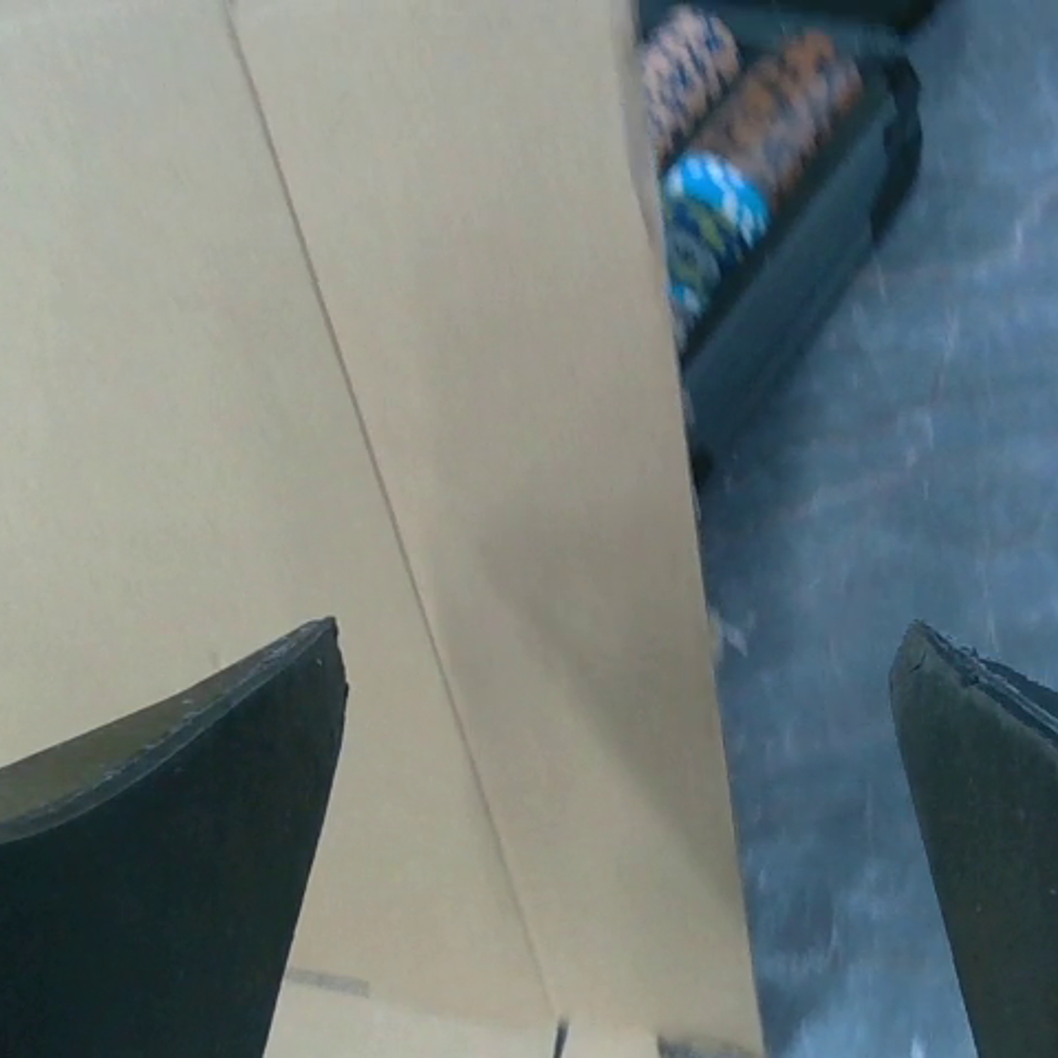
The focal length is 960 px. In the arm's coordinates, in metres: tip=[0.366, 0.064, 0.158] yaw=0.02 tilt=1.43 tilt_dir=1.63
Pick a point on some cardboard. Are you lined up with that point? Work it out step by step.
Cardboard: at (62, 463)
Spot straight below the gripper: (678, 723)
Error right in the picture ≈ -0.112 m
Error up in the picture ≈ 0.046 m
Picture right, in the arm's axes = (cos(yaw), sin(yaw)) = (cos(0.02), sin(0.02)) = (1.000, 0.020)
Picture up, in the arm's axes = (-sin(yaw), cos(yaw)) = (-0.020, 1.000)
Move = error right * picture right + error up * picture up = -0.112 * (1.000, 0.020) + 0.046 * (-0.020, 1.000) = (-0.113, 0.044) m
Goal = tip + move = (0.366, 0.064) + (-0.113, 0.044) = (0.253, 0.108) m
Distance to move = sqrt((-0.113)^2 + 0.044^2) = 0.121 m
Lined up (within 0.02 m)? 0.121 >= 0.02, so no
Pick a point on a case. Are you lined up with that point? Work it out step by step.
Case: at (776, 298)
Spot straight below the gripper: (678, 723)
Error right in the picture ≈ 0.022 m
Error up in the picture ≈ 0.166 m
Picture right, in the arm's axes = (cos(yaw), sin(yaw)) = (cos(0.02), sin(0.02)) = (1.000, 0.020)
Picture up, in the arm's axes = (-sin(yaw), cos(yaw)) = (-0.020, 1.000)
Move = error right * picture right + error up * picture up = 0.022 * (1.000, 0.020) + 0.166 * (-0.020, 1.000) = (0.019, 0.166) m
Goal = tip + move = (0.366, 0.064) + (0.019, 0.166) = (0.385, 0.230) m
Distance to move = sqrt(0.019^2 + 0.166^2) = 0.167 m
Lined up (within 0.02 m)? 0.167 >= 0.02, so no
